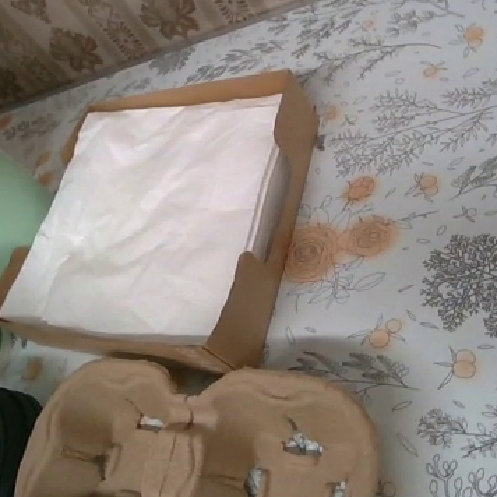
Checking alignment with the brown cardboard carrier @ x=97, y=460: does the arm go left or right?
Left
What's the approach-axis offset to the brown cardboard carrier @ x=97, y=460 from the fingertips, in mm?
About 170 mm
